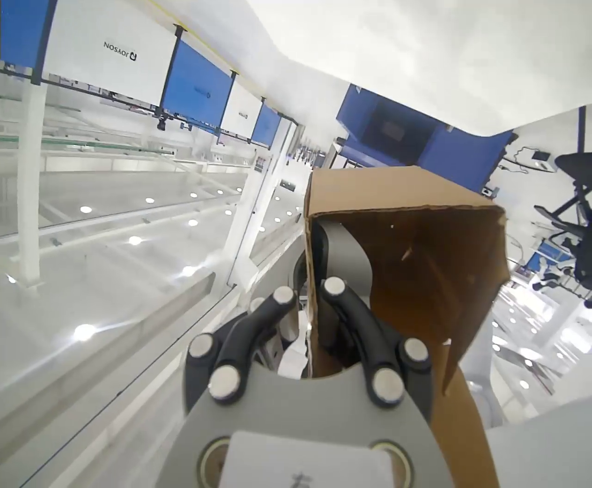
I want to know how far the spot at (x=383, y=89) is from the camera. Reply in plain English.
From the lens, the spot at (x=383, y=89) is about 0.56 m away.
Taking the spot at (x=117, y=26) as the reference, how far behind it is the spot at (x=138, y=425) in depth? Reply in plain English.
The distance from the camera to the spot at (x=138, y=425) minus the distance to the spot at (x=117, y=26) comes out to 1.13 m.
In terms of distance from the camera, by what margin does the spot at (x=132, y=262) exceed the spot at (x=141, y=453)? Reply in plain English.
Seen from the camera, the spot at (x=132, y=262) lies further off than the spot at (x=141, y=453) by about 1.36 m.
